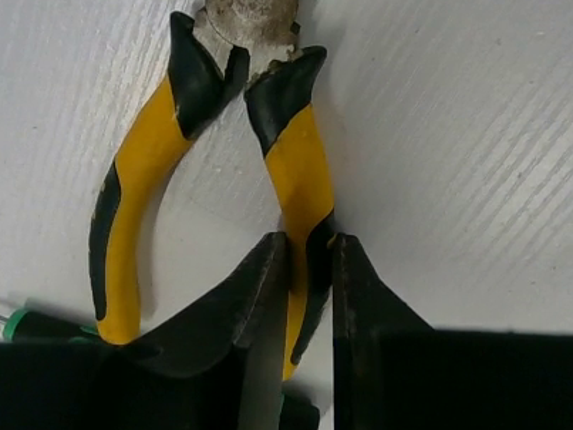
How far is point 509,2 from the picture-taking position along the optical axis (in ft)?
0.364

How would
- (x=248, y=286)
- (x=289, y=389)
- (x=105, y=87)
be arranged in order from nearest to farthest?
(x=248, y=286) → (x=105, y=87) → (x=289, y=389)

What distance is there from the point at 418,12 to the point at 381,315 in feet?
0.215

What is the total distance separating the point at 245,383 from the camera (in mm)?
77

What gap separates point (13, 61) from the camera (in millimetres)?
134

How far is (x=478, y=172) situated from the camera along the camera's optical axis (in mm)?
131

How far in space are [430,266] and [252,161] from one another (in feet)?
0.179

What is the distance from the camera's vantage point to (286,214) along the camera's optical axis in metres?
0.133

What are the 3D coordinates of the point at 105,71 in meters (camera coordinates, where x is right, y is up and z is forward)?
(-0.042, 0.034, 0.132)

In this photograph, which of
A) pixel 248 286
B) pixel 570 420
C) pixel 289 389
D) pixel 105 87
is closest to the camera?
pixel 570 420

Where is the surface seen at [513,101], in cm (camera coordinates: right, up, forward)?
(5.2, 2.6, 12.1)

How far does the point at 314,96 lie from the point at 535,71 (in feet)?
0.163

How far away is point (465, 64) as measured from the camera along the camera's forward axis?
0.119 m

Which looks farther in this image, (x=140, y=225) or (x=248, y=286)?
(x=140, y=225)

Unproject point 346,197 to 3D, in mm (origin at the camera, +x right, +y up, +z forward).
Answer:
(15, 5, 139)

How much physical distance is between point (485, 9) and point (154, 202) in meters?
0.094

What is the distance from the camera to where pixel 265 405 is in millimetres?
99

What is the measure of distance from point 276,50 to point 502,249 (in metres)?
0.077

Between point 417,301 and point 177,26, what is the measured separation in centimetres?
9.4

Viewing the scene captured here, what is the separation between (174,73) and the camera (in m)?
0.121

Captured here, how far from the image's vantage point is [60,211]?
6.06 inches

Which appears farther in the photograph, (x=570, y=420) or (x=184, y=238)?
(x=184, y=238)
